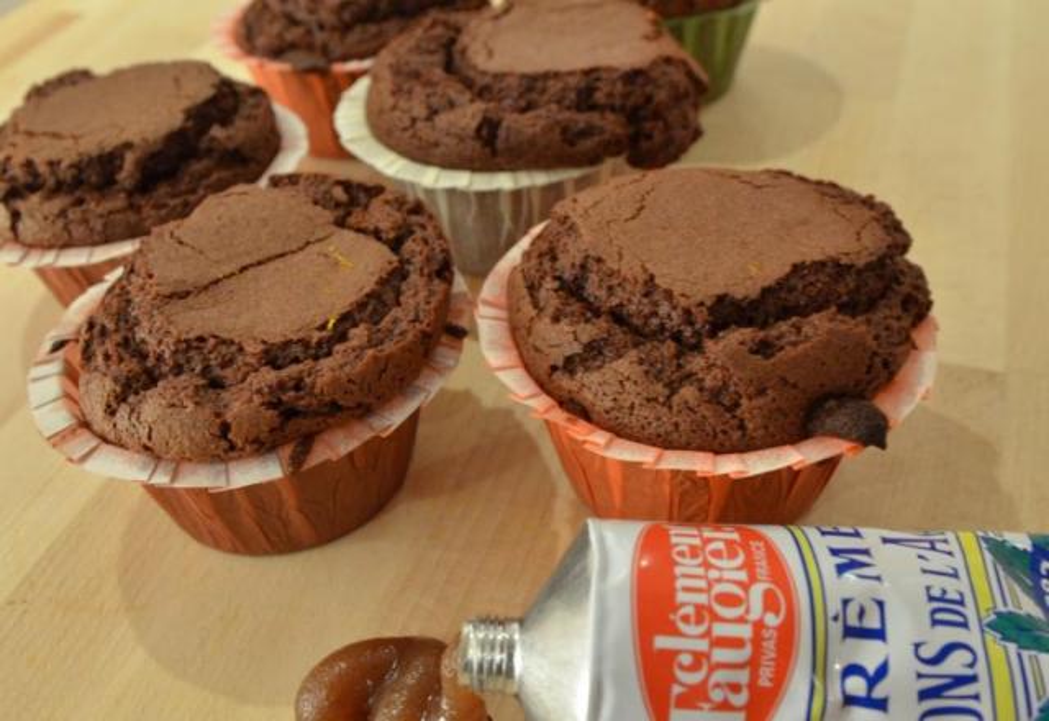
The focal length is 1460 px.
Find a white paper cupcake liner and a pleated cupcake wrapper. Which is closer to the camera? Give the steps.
White paper cupcake liner: pixel (466, 192), depth ≈ 30.8 cm
Pleated cupcake wrapper: pixel (669, 457), depth ≈ 23.0 cm
Comparison: 23.0 < 30.8
Closer: pleated cupcake wrapper
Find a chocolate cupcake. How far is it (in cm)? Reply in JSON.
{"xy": [713, 326], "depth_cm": 23.5}
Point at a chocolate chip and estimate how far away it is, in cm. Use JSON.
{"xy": [849, 421], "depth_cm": 22.8}
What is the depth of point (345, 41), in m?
0.359
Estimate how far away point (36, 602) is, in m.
0.262
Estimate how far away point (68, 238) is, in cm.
29.4
